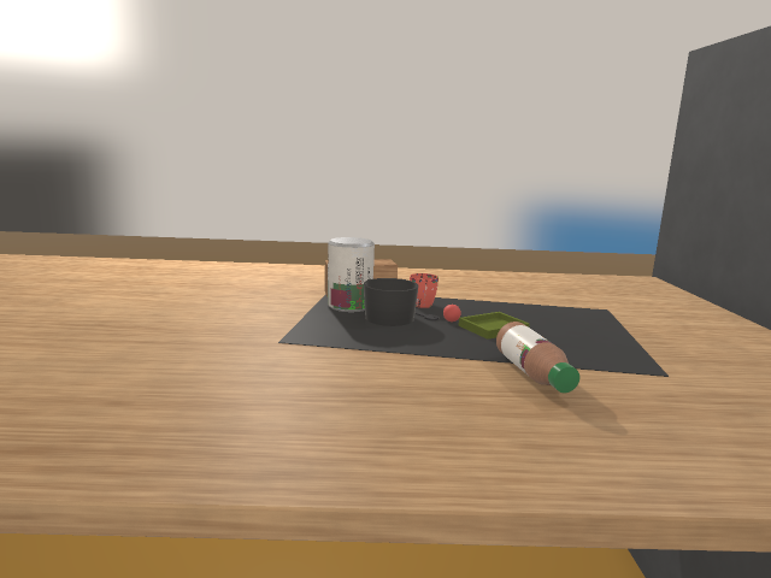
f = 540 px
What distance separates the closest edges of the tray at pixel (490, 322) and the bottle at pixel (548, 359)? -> 6.4 centimetres
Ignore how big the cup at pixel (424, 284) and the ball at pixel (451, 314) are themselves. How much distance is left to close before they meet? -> 5.9 centimetres
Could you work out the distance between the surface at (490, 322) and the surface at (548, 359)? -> 23.7 centimetres
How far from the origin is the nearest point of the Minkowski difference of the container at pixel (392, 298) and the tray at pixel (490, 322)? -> 6.8 centimetres
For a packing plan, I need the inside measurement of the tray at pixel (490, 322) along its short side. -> 5.7 centimetres
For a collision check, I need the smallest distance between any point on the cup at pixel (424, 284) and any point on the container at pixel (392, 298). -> 3.3 centimetres
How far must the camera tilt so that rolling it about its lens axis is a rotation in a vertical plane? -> 14°
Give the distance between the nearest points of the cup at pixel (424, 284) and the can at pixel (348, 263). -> 6.3 centimetres
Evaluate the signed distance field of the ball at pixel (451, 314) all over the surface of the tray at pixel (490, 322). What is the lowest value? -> 0.8 centimetres
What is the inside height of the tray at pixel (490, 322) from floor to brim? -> 0.9 centimetres
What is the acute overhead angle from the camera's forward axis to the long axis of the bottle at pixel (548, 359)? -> 13°
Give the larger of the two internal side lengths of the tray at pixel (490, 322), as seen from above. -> 7.1 centimetres
